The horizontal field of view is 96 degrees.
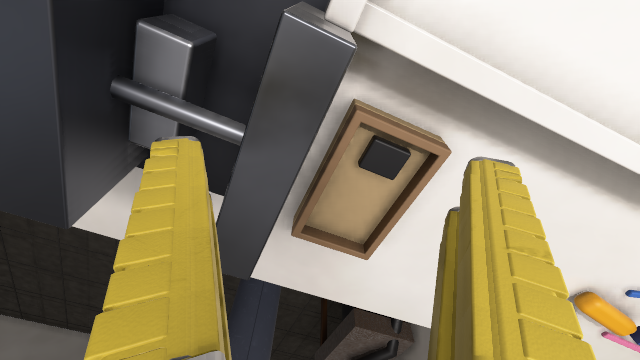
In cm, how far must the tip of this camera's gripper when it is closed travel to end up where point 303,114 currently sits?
4.4

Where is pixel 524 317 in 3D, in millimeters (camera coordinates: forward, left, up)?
(66, -47, -32)

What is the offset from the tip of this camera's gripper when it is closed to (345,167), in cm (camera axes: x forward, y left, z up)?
(18.1, -2.3, 1.6)

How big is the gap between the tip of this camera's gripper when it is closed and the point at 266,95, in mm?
60

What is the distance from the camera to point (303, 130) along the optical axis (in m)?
0.167

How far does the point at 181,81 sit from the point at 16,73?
85 mm

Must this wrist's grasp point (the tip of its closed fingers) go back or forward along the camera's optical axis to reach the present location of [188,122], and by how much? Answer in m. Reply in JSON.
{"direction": "forward", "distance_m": 0.070}

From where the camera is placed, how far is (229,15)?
23.7 centimetres

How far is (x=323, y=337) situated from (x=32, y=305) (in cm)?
203.9

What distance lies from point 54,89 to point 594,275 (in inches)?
26.28

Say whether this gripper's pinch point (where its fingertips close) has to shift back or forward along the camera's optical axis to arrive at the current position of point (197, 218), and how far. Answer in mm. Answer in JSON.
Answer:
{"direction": "back", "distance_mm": 59}

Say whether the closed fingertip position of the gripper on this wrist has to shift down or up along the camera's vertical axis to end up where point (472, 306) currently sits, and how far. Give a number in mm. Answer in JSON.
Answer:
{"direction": "down", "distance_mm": 29}

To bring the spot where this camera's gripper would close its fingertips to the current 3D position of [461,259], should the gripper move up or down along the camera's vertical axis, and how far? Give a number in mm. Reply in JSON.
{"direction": "down", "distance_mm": 24}

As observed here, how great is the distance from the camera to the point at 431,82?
0.292 meters

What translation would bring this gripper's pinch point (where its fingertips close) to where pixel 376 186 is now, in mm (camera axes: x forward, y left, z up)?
(195, -61, -6)

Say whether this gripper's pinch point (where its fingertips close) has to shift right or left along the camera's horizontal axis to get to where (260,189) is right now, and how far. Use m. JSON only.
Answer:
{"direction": "left", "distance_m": 0.046}

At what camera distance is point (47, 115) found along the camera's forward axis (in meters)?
0.166

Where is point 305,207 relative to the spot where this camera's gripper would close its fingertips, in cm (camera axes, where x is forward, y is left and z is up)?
(19.2, 2.3, -3.0)

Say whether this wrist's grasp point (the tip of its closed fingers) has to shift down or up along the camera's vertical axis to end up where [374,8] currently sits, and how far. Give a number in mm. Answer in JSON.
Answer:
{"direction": "up", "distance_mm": 114}

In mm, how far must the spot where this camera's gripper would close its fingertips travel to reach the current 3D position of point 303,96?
50
